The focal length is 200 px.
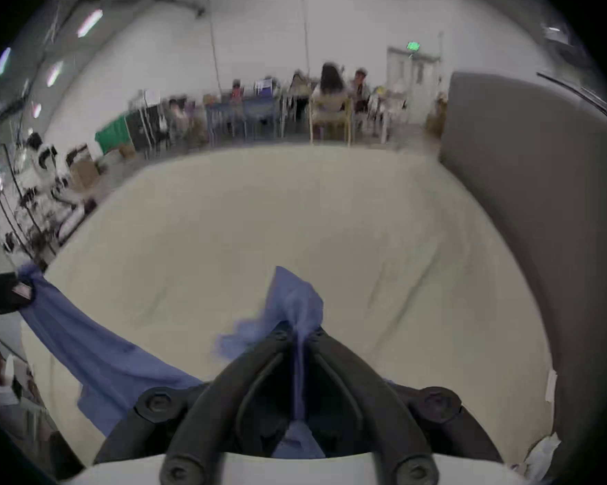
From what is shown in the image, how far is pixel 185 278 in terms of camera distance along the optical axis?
41.9 centimetres

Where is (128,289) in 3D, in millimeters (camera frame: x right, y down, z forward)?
(-478, 130, 383)

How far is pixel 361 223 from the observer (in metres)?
0.55

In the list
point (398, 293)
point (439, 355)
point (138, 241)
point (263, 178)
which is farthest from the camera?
point (263, 178)

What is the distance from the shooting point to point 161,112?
2.46 m

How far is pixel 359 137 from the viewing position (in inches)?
124.48

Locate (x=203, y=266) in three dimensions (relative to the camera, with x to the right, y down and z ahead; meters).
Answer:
(-0.250, 0.060, 0.448)

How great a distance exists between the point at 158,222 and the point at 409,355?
2.801ft

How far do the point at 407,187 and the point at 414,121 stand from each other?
5.81 m

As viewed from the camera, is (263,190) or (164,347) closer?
(164,347)

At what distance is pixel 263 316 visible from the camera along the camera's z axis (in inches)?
13.84

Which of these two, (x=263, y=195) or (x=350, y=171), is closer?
(x=263, y=195)

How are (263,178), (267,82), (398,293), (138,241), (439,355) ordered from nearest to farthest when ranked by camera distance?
(439,355)
(398,293)
(138,241)
(263,178)
(267,82)

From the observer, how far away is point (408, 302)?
355mm

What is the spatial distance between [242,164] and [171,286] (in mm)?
802

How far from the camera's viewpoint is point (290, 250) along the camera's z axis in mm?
480

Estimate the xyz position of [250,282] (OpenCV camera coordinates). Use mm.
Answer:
(-115, 87, 413)

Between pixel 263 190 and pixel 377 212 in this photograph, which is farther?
pixel 263 190

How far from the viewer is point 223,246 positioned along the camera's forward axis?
0.50 metres

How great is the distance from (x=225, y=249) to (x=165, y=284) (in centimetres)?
18.5

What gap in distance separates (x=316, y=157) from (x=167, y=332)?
1.02 metres

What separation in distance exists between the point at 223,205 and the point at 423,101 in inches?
252.24

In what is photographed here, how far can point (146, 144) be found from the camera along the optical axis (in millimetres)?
3506
